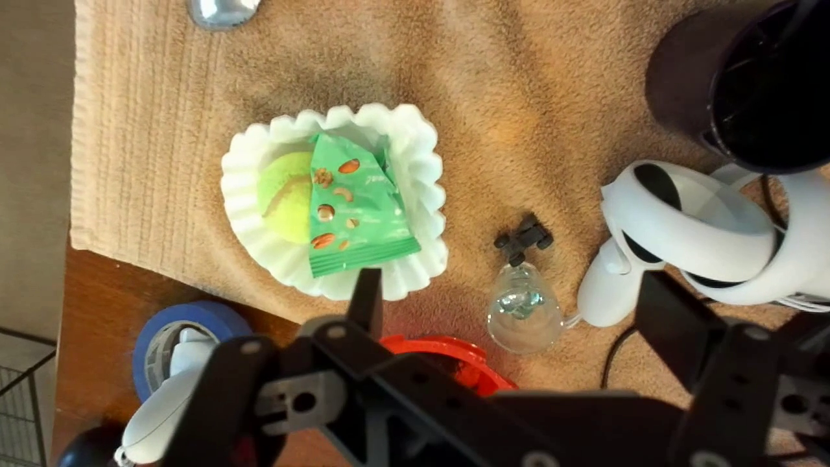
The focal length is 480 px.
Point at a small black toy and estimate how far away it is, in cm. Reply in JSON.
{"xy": [532, 234], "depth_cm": 34.3}
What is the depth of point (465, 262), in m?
0.374
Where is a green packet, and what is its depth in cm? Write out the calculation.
Location: (358, 226)
Endpoints: (310, 206), (397, 188)
Size in pixels = sqrt((397 - 310)^2 + (206 - 188)^2) = 89 px
Real size ≈ 5.9 cm
Depth = focal length * real size / size in pixels = 480 * 5.9 / 89 = 31.8 cm
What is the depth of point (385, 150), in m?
0.315
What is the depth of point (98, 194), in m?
0.396
